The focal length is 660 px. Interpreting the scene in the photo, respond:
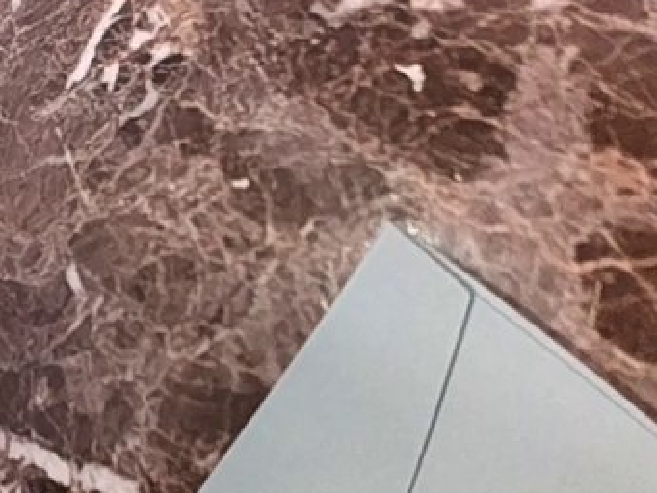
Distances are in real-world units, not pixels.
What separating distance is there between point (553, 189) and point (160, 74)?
0.280ft

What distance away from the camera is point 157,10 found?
0.14 metres

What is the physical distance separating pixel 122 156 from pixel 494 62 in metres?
0.08

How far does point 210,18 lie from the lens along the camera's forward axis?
13.0 cm

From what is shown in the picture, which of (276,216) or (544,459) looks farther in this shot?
(276,216)

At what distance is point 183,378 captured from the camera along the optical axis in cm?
11.1

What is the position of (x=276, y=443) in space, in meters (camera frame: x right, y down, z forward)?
(-0.008, 0.030, 0.098)

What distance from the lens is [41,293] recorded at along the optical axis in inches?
5.42

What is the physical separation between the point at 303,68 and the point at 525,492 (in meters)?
0.08

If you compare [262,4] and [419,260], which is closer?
[419,260]

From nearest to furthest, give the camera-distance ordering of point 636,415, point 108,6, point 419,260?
point 636,415 → point 419,260 → point 108,6

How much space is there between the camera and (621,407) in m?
0.07

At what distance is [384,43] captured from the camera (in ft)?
0.35

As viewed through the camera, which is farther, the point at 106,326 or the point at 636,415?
the point at 106,326

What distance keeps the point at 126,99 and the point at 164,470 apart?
8.0 centimetres

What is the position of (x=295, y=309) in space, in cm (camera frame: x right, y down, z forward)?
(-0.5, 1.0, 10.3)

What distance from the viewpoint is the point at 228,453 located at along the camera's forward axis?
0.335ft

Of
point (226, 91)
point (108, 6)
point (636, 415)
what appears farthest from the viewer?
point (108, 6)

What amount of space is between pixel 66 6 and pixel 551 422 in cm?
15.7

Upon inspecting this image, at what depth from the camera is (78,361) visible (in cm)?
12.7

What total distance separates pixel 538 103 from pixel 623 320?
0.03 m

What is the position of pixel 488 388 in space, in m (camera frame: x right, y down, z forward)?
(0.021, 0.018, 0.083)

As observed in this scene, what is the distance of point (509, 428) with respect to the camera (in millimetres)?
80
